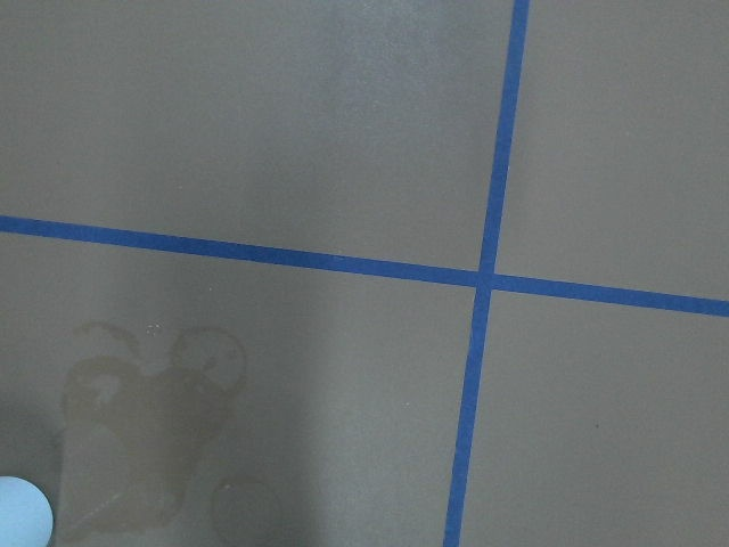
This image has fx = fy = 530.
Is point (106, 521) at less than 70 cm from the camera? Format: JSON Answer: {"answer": true}
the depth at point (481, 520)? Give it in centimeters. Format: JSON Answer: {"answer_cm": 33}
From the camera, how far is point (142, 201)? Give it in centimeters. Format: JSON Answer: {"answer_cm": 31}
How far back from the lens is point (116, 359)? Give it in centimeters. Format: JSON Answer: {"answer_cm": 31}
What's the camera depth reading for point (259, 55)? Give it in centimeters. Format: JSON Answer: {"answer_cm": 31}
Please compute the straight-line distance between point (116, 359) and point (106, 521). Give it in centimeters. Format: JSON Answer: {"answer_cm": 10}
